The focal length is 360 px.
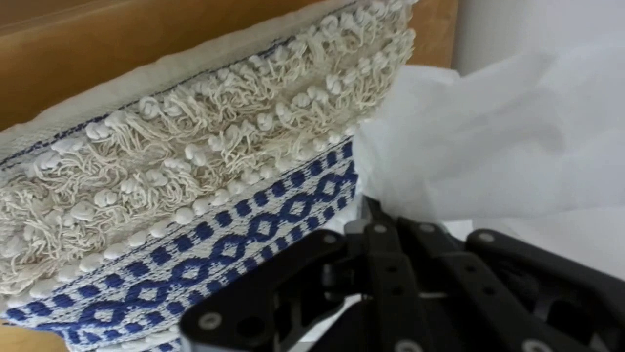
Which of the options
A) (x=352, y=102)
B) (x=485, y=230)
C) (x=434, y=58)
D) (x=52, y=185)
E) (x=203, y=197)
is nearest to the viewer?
(x=485, y=230)

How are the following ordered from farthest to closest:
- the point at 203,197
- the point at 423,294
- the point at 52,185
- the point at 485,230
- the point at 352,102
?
the point at 352,102 → the point at 203,197 → the point at 52,185 → the point at 485,230 → the point at 423,294

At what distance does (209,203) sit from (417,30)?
377 millimetres

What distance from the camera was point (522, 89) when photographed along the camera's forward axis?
0.528ft

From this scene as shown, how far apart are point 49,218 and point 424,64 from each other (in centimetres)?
50.3

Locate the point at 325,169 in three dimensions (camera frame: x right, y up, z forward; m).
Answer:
(0.012, 0.008, 0.379)

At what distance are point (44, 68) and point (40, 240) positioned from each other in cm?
15.2

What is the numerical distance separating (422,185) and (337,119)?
20.6 centimetres

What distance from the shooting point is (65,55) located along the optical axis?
0.31 metres

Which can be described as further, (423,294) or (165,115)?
(165,115)

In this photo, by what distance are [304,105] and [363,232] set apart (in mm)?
218

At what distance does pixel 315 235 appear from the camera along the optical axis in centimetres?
12.1

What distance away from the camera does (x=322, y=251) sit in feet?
0.37

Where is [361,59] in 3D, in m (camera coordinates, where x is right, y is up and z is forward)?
(0.044, 0.111, 0.337)

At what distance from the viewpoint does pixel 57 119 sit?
0.27m

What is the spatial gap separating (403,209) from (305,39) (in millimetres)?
217

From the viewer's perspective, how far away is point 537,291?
4.12 inches

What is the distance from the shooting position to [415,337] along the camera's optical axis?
0.234 feet

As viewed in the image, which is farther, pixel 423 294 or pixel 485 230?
pixel 485 230

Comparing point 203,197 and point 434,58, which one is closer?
point 203,197

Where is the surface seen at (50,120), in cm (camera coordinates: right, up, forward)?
(-20.0, 4.3, 27.0)

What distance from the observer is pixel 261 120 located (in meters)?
0.32

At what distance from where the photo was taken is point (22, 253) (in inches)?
10.45
